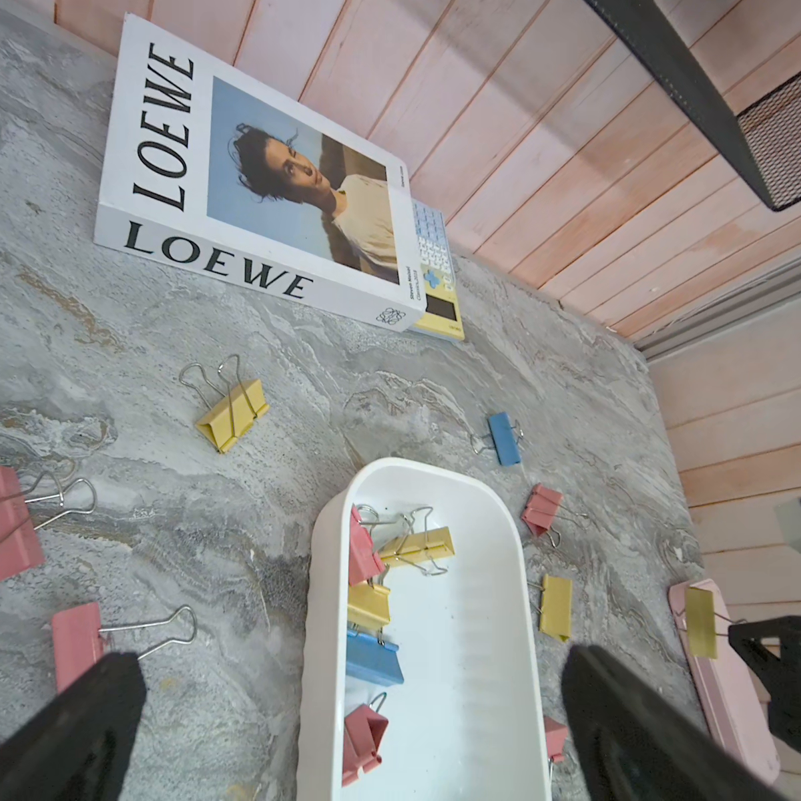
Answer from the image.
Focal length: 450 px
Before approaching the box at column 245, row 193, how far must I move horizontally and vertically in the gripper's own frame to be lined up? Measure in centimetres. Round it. left: 8 and up: 7
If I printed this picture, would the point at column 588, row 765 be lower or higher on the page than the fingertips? Lower
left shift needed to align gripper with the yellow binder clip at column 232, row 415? Yes
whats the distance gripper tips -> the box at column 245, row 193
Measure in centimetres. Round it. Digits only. 33
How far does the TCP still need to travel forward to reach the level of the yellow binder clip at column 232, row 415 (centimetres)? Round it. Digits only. 20
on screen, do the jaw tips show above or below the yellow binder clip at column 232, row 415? Below
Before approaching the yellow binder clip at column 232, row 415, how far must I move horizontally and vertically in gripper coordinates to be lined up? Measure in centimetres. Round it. left: 8 and down: 5
